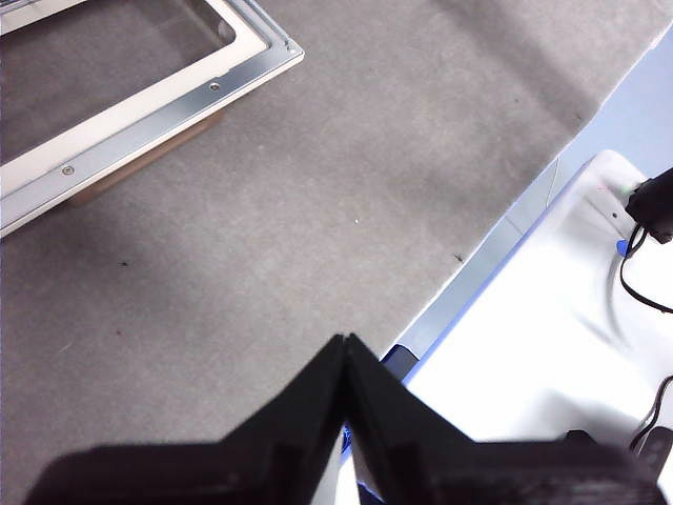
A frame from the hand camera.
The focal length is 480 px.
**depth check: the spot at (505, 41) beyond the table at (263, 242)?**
Yep.

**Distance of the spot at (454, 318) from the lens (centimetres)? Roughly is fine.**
Roughly 42 cm.

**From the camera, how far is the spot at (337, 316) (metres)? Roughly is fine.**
Roughly 0.37 m.

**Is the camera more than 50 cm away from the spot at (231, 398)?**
Nope.

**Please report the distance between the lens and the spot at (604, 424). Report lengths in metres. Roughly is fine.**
Roughly 0.41 m.

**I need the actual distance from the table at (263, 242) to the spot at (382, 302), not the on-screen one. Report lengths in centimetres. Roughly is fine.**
Roughly 11 cm.

